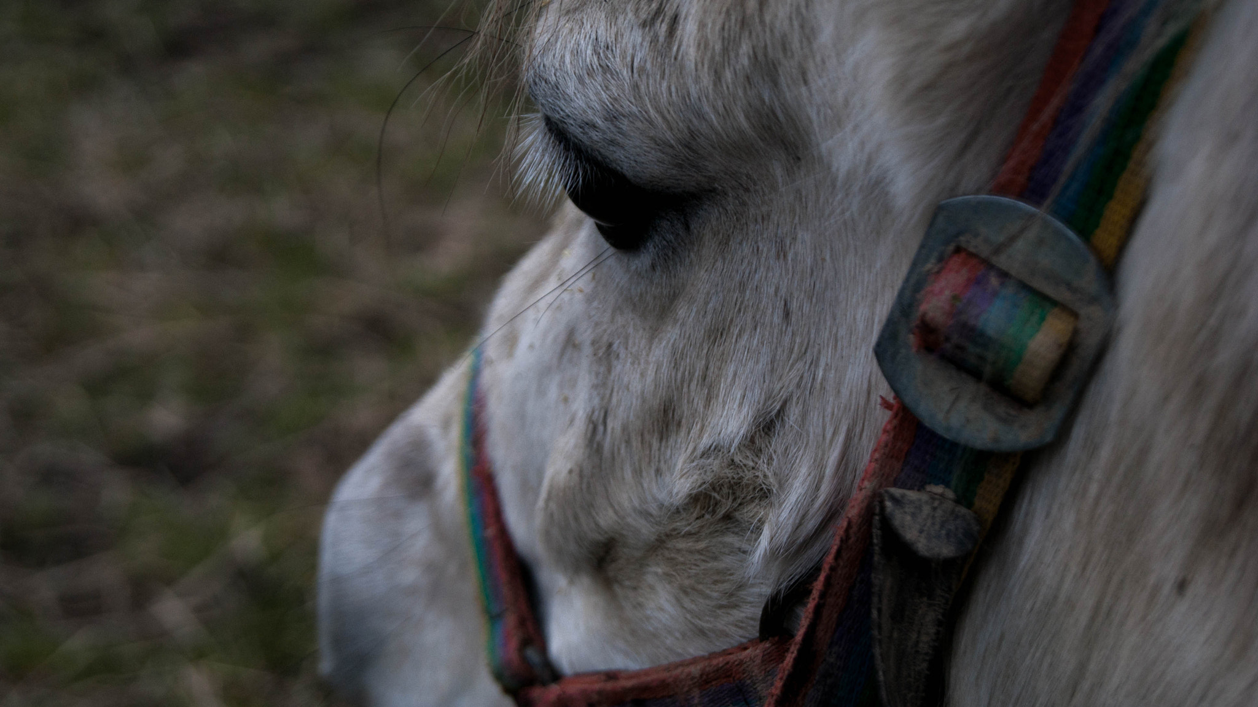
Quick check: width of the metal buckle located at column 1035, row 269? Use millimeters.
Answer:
About 47 mm.
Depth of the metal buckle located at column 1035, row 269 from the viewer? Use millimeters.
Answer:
About 279 mm.
